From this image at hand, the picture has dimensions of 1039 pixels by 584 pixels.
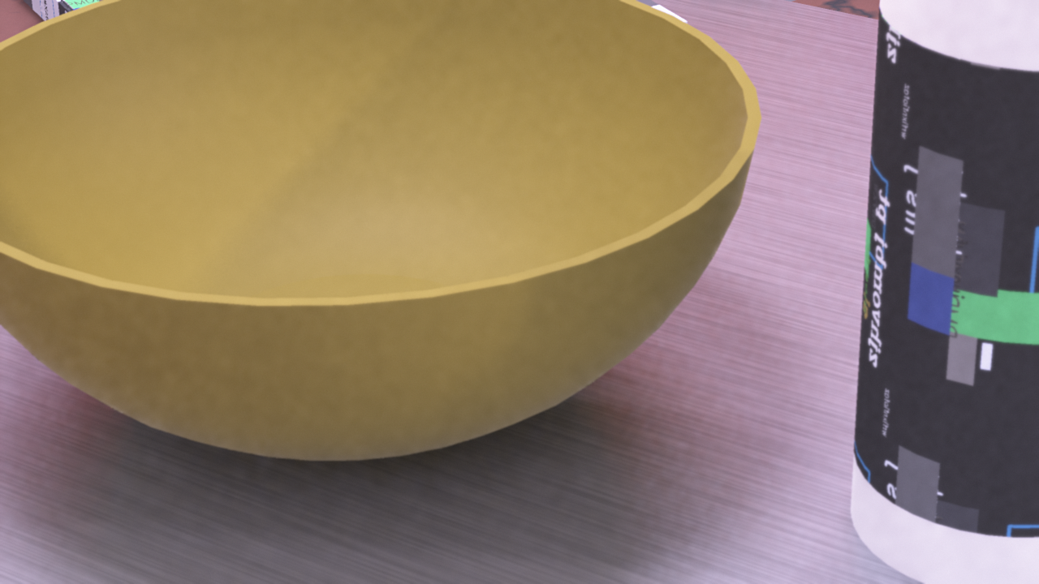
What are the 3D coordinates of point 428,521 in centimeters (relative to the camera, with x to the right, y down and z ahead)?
(-1.9, 4.8, 50.8)

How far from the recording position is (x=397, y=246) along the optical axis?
60.8 cm

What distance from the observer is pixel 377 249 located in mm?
607

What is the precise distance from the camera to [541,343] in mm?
478

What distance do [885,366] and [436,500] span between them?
103 millimetres

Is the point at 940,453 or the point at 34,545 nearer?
the point at 940,453

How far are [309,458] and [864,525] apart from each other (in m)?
0.12

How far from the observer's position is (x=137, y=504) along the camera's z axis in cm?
51.6

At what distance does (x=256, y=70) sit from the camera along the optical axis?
24.34 inches

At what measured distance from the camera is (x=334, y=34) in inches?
24.47

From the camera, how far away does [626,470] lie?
1.722ft

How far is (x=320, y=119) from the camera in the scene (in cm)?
62.1

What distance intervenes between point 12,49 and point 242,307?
0.489ft

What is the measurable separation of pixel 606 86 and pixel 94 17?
0.417 feet

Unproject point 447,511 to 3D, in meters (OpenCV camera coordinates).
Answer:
(-0.015, 0.046, 0.511)

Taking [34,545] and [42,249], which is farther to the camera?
[42,249]

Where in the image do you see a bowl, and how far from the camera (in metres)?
(357, 206), 0.614 metres

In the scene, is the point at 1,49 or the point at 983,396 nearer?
the point at 983,396
